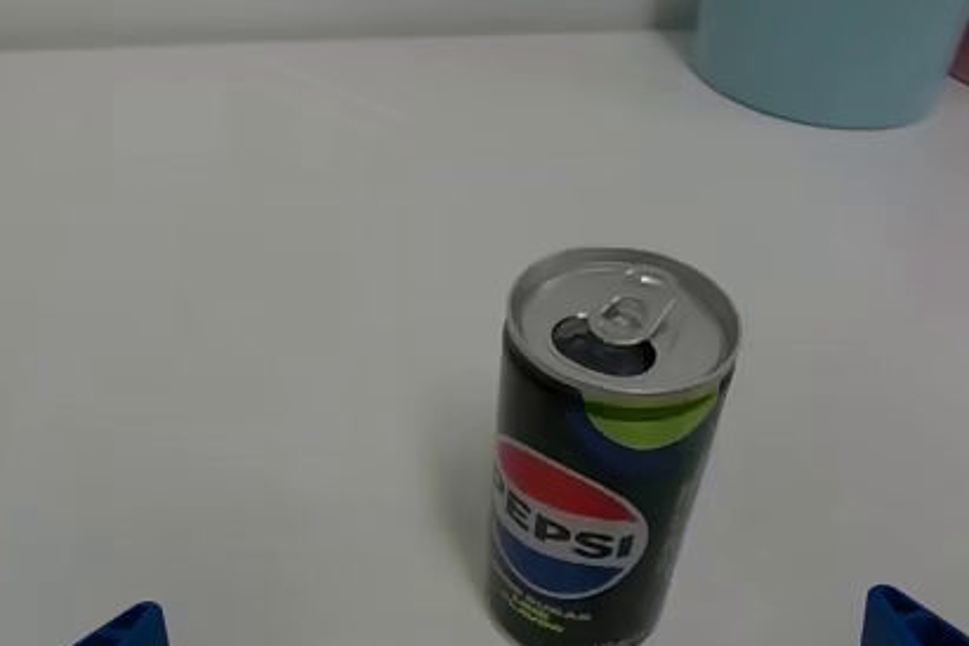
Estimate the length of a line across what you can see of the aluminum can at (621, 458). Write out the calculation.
Actual size ≈ 4.8 cm
Endpoints: (496, 446), (703, 467)
Size in the image = √((703 - 496)² + (467 - 446)²) = 208 px
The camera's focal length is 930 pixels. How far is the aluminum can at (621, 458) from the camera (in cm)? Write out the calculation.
Depth = focal length · actual size / size in the image = 930 · 4.8 / 208 = 21.5 cm
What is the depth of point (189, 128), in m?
0.47
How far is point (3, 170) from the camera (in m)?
0.42
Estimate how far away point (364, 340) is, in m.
0.34
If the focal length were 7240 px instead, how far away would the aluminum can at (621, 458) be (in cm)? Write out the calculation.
Depth = focal length · actual size / size in the image = 7240 · 4.8 / 208 = 167.1 cm
